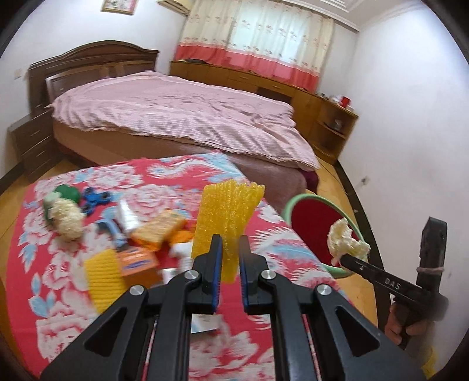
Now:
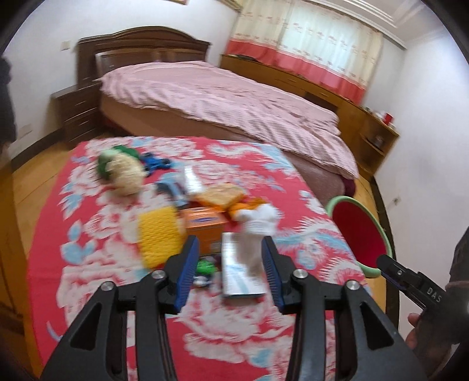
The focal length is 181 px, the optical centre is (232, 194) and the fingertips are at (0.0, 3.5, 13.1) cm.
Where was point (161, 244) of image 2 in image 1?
[107, 290]
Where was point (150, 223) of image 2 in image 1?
[94, 269]
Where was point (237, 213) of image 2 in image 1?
[172, 249]
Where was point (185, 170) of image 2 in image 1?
[121, 205]
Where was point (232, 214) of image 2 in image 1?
[171, 248]
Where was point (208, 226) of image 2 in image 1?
[141, 272]
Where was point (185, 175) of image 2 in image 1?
[121, 211]
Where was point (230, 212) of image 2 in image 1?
[170, 244]
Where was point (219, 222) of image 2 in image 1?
[151, 265]
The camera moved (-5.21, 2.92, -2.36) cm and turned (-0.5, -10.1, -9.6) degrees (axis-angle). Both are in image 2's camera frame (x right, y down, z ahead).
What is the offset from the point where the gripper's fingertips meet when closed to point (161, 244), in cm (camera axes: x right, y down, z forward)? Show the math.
In image 1: (107, 290)
Lens distortion: too large to triangulate
Depth ≈ 21.1 cm
Right of the camera ≈ -9.0 cm
Down from the camera ≈ 6.5 cm
Offset = (right, down, depth) - fingertips = (-9.0, 6.5, 21.1) - (0.0, 3.5, 13.1) = (-9.0, 3.0, 8.0) cm
If I closed now, would that point be between the fingertips? no
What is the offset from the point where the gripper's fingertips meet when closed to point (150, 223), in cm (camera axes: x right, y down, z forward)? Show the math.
In image 1: (94, 269)
Lens distortion: too large to triangulate
Depth ≈ 22.4 cm
Right of the camera ≈ -11.1 cm
Down from the camera ≈ 3.9 cm
Offset = (right, down, depth) - fingertips = (-11.1, 3.9, 22.4) - (0.0, 3.5, 13.1) = (-11.1, 0.4, 9.3) cm
If I closed now, would that point be between the fingertips? no
